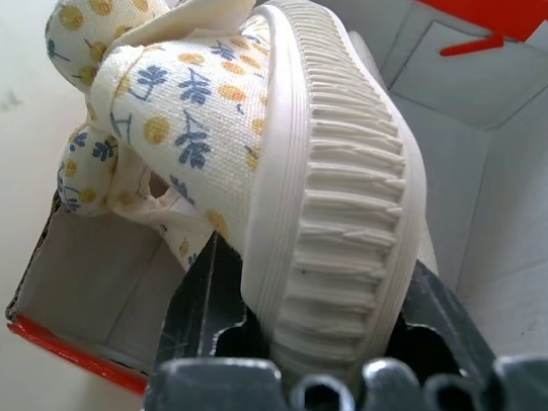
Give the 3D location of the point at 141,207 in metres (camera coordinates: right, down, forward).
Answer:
(-0.042, 0.001, 0.127)

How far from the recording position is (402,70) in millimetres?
242

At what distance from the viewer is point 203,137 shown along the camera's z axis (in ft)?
0.232

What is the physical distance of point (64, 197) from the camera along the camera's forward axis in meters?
0.116

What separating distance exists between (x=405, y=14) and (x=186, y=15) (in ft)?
0.538

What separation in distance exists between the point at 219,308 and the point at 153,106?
4.1cm

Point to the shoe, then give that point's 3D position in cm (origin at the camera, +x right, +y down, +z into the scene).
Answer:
(302,172), at (0.4, -0.5, 5.9)

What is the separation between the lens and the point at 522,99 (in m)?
0.226

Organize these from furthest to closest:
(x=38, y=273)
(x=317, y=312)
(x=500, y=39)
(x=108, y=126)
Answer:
(x=500, y=39) → (x=38, y=273) → (x=108, y=126) → (x=317, y=312)

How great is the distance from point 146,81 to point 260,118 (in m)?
0.025

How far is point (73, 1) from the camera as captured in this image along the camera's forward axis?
0.298 ft

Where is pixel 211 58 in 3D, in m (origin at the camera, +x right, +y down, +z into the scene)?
(-0.013, -0.031, 0.085)

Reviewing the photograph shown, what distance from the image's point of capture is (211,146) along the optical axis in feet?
0.228

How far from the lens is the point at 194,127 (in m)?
0.072

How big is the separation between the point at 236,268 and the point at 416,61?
21.1 centimetres

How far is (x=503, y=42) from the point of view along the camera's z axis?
8.07 inches

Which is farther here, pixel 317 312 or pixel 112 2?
pixel 112 2

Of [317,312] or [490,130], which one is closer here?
[317,312]
